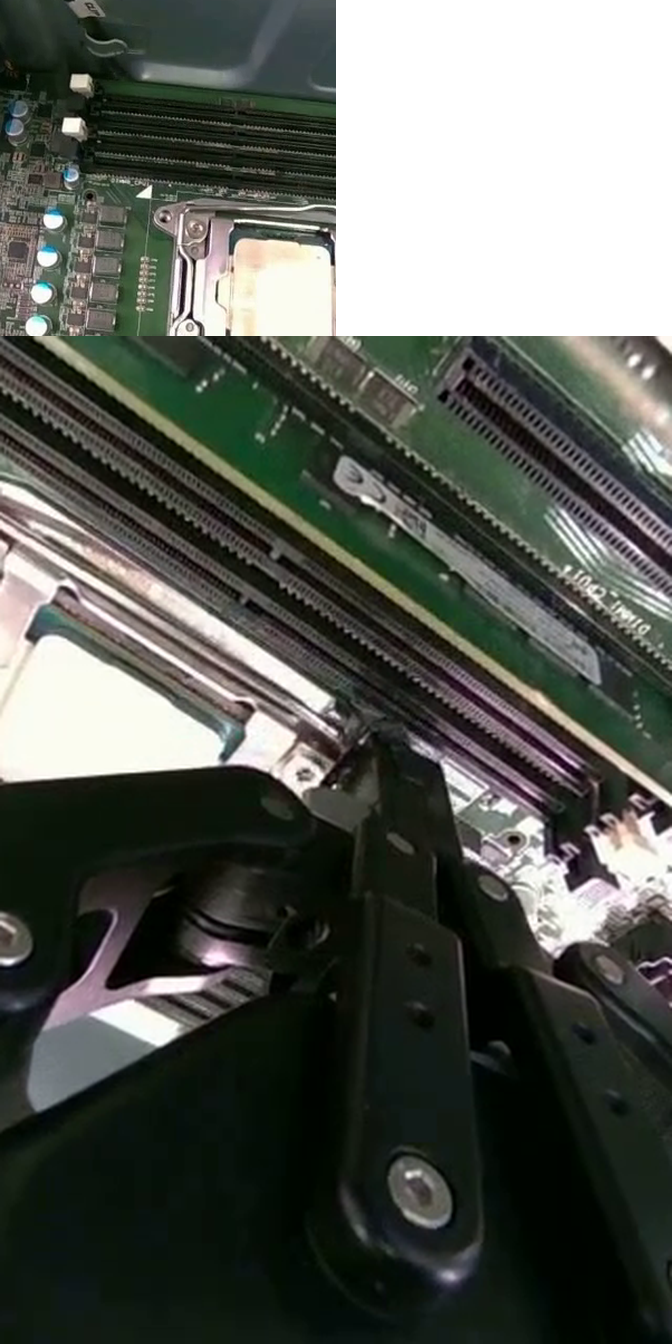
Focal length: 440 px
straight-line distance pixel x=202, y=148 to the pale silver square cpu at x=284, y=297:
71 millimeters
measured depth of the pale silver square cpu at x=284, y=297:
174 millimeters
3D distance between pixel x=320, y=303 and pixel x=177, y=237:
61 millimeters
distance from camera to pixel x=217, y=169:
195 millimeters
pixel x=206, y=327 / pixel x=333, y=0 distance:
126 millimeters
